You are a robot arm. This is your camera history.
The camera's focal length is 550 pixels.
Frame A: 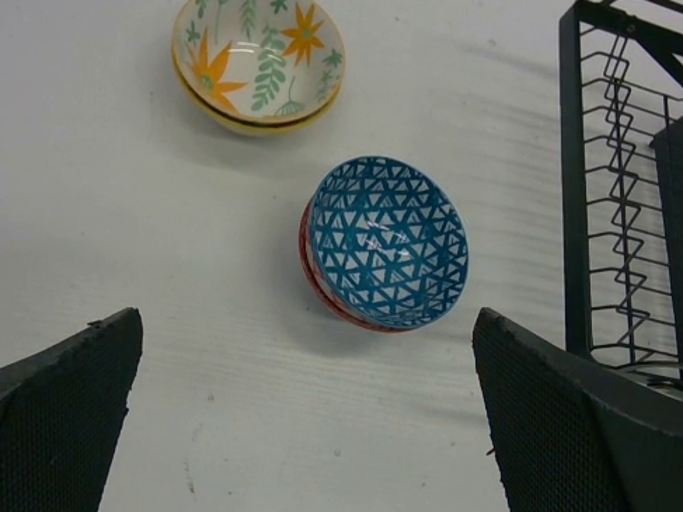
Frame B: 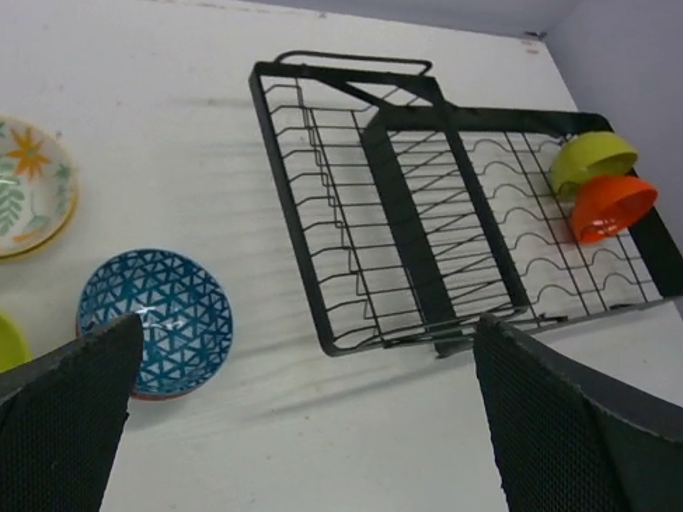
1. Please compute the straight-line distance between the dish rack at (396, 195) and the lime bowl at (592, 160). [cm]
They're about 28.3 cm apart.
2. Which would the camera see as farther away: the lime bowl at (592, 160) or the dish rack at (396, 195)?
The lime bowl, I'd say.
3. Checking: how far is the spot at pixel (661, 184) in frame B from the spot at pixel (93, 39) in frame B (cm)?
About 82.5 cm.
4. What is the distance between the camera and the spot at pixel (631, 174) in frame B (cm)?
That's 81.5 cm.
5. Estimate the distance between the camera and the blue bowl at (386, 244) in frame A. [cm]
The depth is 40.5 cm.
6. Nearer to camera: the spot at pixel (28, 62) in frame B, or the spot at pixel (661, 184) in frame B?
The nearer one is the spot at pixel (28, 62) in frame B.
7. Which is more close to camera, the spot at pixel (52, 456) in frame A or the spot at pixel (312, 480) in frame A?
The spot at pixel (52, 456) in frame A is closer to the camera.
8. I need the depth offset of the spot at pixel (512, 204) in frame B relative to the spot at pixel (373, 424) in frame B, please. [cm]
Something like 19.8 cm.
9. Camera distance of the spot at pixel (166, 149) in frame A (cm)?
Close to 40.5 cm.
